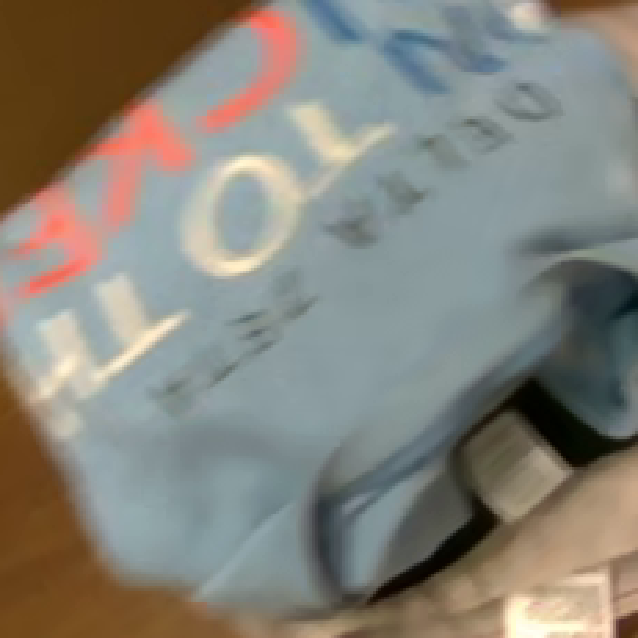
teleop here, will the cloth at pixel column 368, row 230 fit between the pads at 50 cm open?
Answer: Yep
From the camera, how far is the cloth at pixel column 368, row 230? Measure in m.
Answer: 0.255 m
